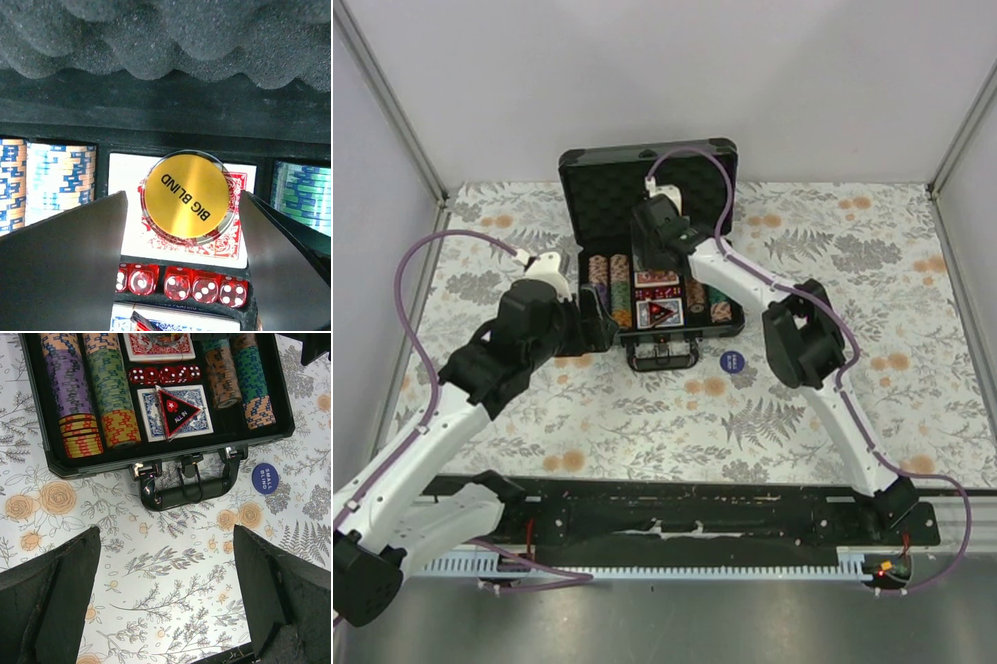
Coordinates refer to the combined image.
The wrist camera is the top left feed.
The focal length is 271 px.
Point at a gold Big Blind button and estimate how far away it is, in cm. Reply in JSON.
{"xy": [186, 186], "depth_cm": 15.1}
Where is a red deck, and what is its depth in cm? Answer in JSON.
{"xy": [201, 252], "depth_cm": 16.9}
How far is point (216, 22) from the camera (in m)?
0.07
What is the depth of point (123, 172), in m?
0.17
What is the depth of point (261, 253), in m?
0.11
